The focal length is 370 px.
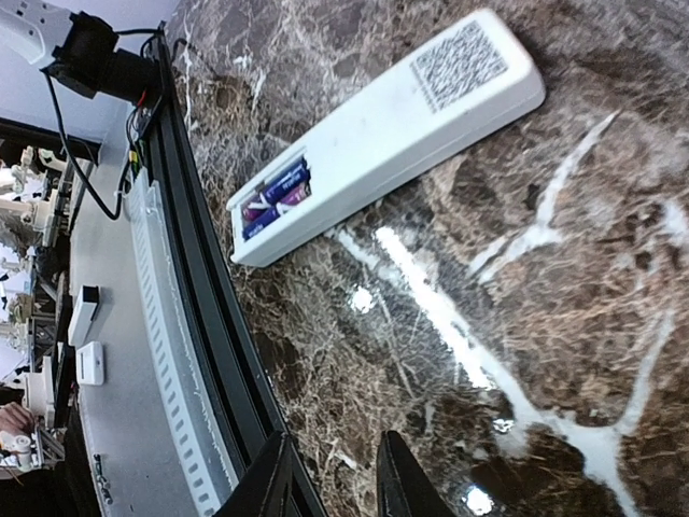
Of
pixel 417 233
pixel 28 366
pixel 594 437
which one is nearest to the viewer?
pixel 594 437

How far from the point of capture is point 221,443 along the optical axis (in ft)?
0.630

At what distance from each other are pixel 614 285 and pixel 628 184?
3.0 cm

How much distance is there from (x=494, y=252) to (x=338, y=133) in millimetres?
71

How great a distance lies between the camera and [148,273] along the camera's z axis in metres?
0.295

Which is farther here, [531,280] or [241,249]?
[241,249]

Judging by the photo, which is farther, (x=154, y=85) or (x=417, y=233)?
(x=154, y=85)

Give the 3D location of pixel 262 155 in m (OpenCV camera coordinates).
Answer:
(-0.041, -0.059, 0.203)

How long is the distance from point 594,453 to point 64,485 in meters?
1.031

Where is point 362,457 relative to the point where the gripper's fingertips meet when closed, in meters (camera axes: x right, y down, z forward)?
(0.011, 0.025, 0.037)

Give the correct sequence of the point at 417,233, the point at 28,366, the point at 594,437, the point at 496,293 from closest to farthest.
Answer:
the point at 594,437, the point at 496,293, the point at 417,233, the point at 28,366

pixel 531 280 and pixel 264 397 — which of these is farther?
pixel 264 397

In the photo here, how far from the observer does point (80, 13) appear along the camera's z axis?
281 mm

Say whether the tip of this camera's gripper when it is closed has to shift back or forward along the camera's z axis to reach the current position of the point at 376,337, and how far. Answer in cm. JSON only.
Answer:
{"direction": "forward", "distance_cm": 4.1}

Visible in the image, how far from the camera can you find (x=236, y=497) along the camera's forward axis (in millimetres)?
61

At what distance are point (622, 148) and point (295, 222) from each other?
0.120m

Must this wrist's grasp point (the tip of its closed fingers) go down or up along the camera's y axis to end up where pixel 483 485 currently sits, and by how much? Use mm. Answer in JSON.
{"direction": "down", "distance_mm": 21}

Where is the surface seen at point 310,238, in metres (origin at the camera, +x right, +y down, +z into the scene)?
(-0.010, -0.009, 0.160)

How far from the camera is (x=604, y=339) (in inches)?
3.23

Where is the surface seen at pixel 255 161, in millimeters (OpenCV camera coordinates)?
(-46, -58, 208)

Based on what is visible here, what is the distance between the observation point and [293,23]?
0.683 feet

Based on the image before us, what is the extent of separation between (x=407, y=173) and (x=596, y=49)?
8.3 centimetres

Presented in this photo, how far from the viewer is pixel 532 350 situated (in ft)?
0.316

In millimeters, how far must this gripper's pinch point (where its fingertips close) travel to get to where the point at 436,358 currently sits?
45

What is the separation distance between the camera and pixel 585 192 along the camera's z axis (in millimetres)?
91

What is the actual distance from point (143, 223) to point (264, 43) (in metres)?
0.201

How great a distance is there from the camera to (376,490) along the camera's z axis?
0.123 metres
